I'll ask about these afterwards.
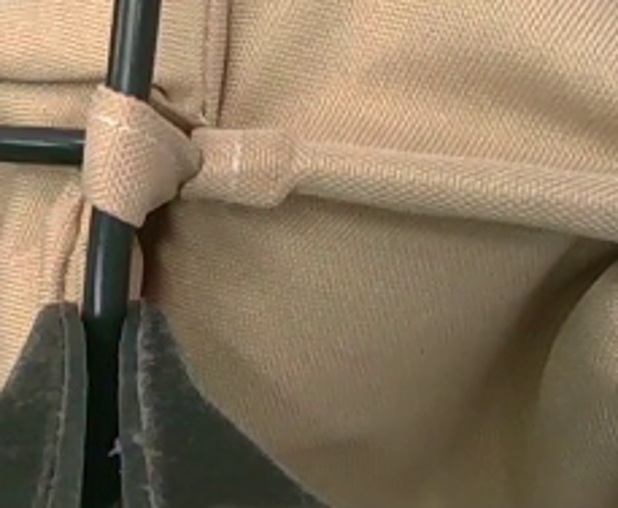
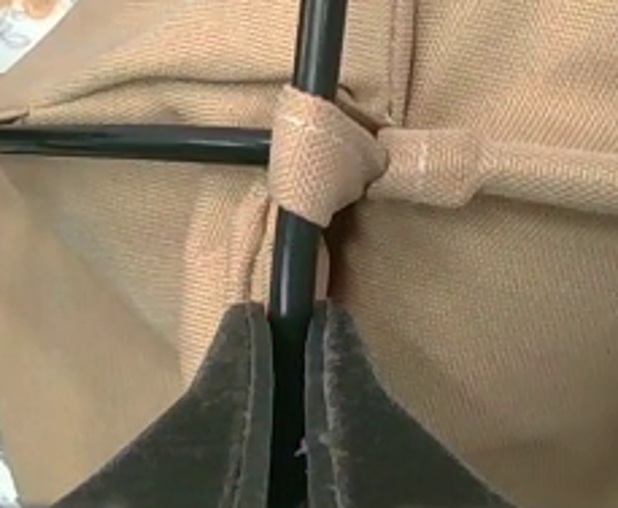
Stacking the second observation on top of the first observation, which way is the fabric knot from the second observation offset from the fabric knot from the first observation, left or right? Right
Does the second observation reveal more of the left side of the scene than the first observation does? Yes
